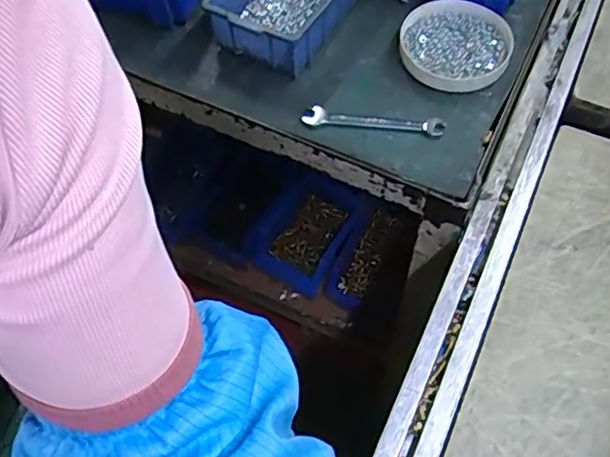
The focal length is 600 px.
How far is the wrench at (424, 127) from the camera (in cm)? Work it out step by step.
Opposite edges: (301, 115), (446, 128)
True size across the view: about 12.7 cm
Size in the image = sqrt((446 - 301)^2 + (128 - 115)^2) = 146 px
Depth = focal length * true size / size in the image = 600 * 12.7 / 146 = 52.2 cm
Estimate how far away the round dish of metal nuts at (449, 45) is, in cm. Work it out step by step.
Opposite edges: (398, 44), (514, 44)
True size across the view: about 11.0 cm
Size in the image = 514 - 398 = 116 px
Depth = focal length * true size / size in the image = 600 * 11.0 / 116 = 56.9 cm
